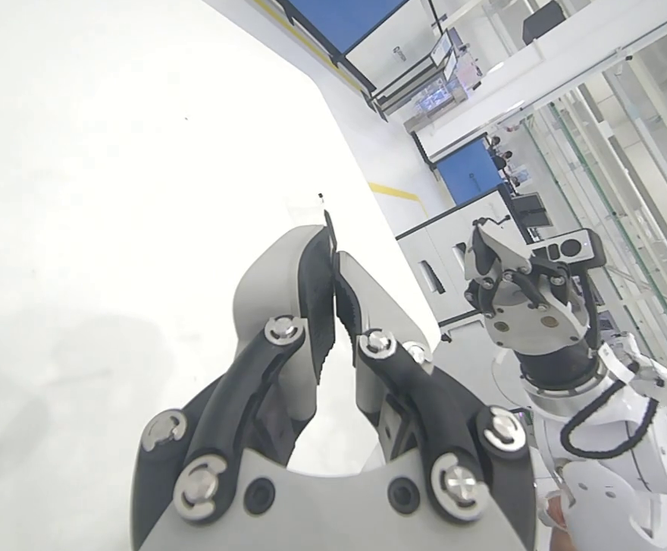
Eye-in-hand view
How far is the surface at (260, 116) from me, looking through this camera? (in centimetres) About 42.9 cm
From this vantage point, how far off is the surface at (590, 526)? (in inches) About 11.7 in
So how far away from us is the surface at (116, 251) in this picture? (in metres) About 0.212 m
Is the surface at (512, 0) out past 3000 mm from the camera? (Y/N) Y
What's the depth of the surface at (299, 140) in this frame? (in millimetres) About 499 mm
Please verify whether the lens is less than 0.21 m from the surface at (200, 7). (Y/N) N
